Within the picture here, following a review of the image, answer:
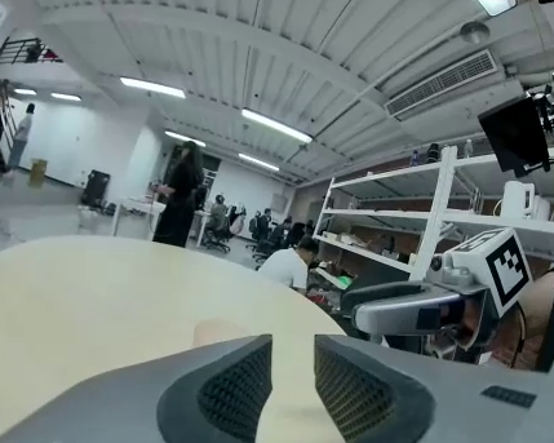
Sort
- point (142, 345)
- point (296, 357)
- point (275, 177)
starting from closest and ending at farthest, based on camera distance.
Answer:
point (142, 345) < point (296, 357) < point (275, 177)

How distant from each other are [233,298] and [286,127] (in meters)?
3.31

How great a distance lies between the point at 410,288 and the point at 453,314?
63mm

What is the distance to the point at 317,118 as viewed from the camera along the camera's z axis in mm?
3464

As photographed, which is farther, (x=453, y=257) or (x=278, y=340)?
(x=278, y=340)

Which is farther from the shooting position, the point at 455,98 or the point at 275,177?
the point at 275,177

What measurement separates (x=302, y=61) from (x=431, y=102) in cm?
152.3

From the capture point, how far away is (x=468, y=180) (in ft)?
4.14

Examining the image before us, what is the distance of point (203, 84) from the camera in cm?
345.2

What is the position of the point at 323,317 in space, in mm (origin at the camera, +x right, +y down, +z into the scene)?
(162, 340, 629)

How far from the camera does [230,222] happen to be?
460.4 centimetres

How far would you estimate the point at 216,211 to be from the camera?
445.1 cm

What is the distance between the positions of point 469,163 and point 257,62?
2.98 meters

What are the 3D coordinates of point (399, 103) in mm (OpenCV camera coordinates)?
(1348, -1373, 1815)

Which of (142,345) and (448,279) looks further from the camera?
(142,345)

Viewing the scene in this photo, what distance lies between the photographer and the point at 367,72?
1.95m

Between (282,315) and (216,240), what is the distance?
4283 mm

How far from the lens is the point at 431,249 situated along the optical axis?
1.13 metres

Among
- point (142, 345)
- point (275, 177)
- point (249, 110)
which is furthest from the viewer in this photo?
point (275, 177)

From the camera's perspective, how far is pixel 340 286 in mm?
2007

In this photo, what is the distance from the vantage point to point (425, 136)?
2041mm

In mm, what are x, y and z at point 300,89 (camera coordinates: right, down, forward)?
(336, -2134, 2859)

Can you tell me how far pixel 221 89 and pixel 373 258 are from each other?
4058 millimetres
